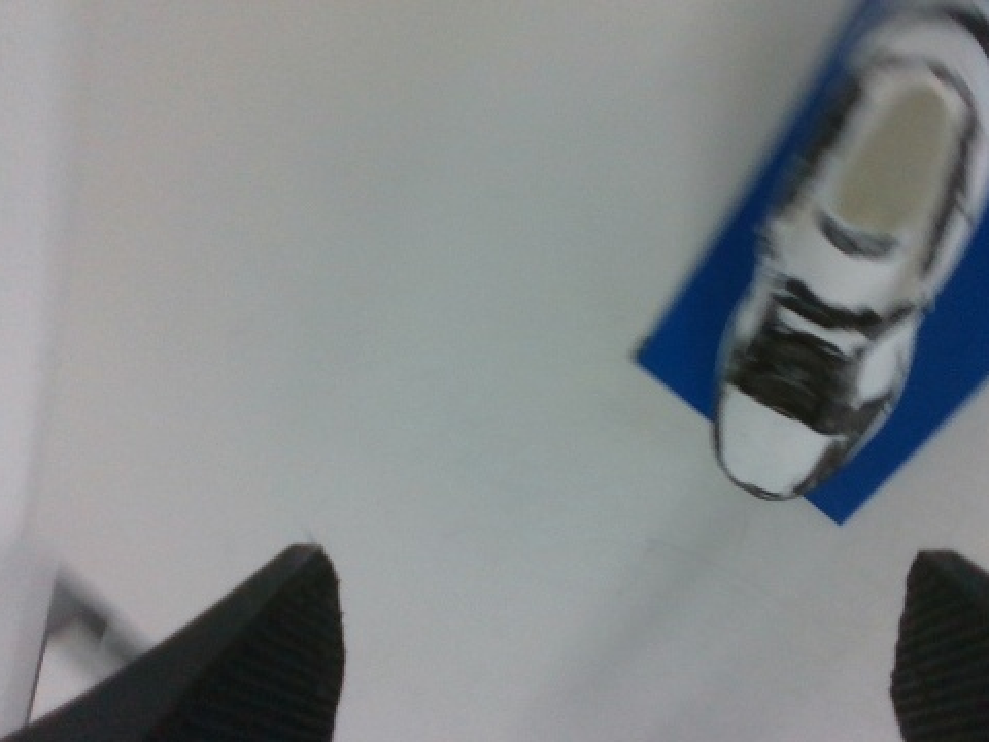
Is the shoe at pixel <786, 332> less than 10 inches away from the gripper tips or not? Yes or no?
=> Yes.
